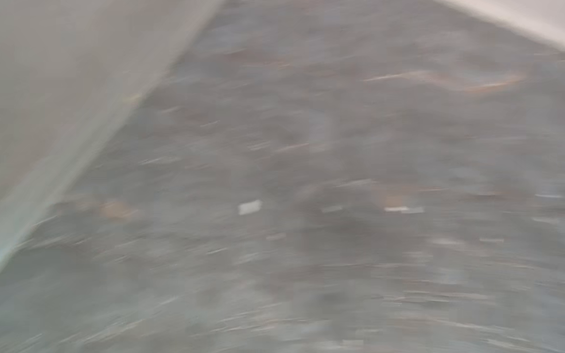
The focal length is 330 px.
Input: how far is it point [451, 13] to point [186, 224]
[1] 0.375 m
[2] 0.264 m
Output: [1] 0.375 m
Input: What's the z-distance of point [451, 13] from the camera?
[1] 0.385 m
[2] 0.252 m
Output: [1] 0.385 m
Input: What is the direct line distance between point [46, 311] and point [222, 304]?
[1] 0.129 m
[2] 0.072 m
Output: [1] 0.129 m
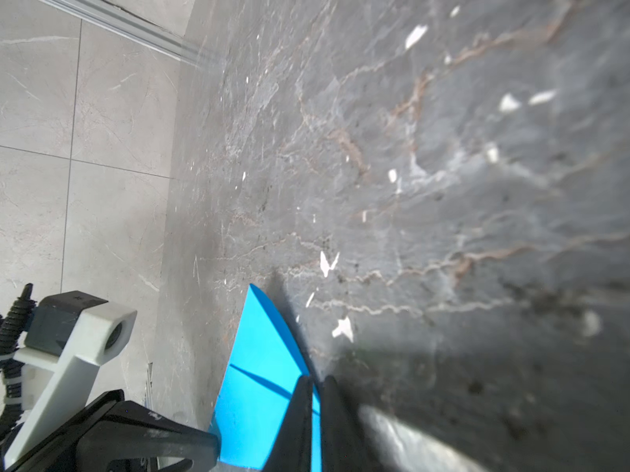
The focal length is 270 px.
Input: how far is it point [214, 94] to point [254, 303]
[1] 0.239 m
[2] 0.099 m
[3] 0.063 m
[4] 0.154 m
Output: [1] 0.239 m
Input: What's the z-distance of point [164, 423] from the camera?
[1] 0.188 m
[2] 0.100 m
[3] 0.354 m
Output: [1] 0.188 m
Input: What is the direct line distance between point [160, 132] and point [343, 276]?
[1] 1.171 m
[2] 0.699 m
[3] 0.417 m
[4] 0.249 m
Output: [2] 0.699 m
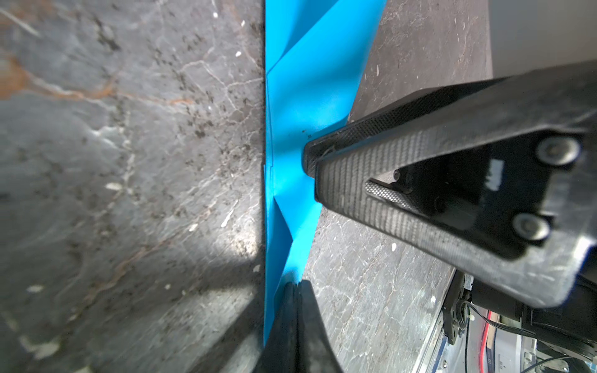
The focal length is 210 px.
Input: how far is it point [462, 239] to point [147, 241]
[1] 0.065 m
[2] 0.098 m
Output: [2] 0.098 m
Input: What's the z-distance of point [125, 325] from the camera?
[1] 0.020 m
[2] 0.111 m
[3] 0.035 m
[4] 0.062 m
Output: [4] 0.062 m
Input: What is the direct line distance between point [136, 301] and point [171, 117]?
[1] 0.103 m
[2] 0.029 m
[3] 0.055 m
Output: [3] 0.055 m
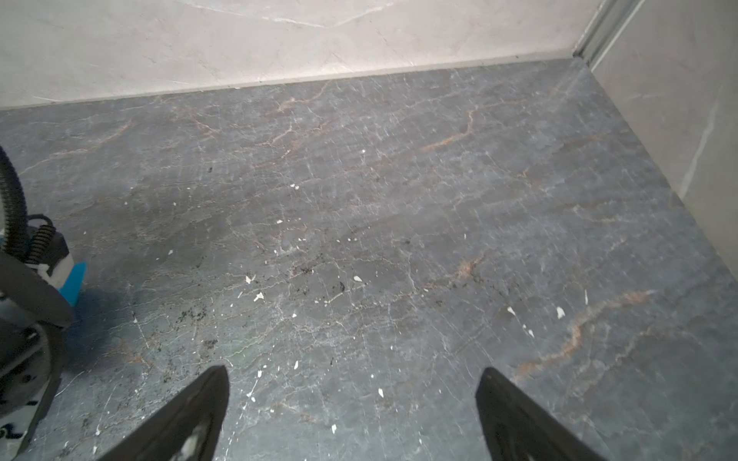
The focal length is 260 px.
Input: how far is it point [45, 298] to point [538, 234]
[1] 0.474 m
[2] 0.220 m
Output: [1] 0.474 m
Input: What's the z-distance of point [127, 389] from the camera?
[1] 0.438 m
[2] 0.258 m
[3] 0.745 m
[4] 0.152 m
Output: [2] 0.258 m
Input: What is the direct line distance between point [127, 389] and point [639, 246]?
[1] 0.279 m
[2] 0.557 m
[3] 1.112 m
Output: [2] 0.557 m
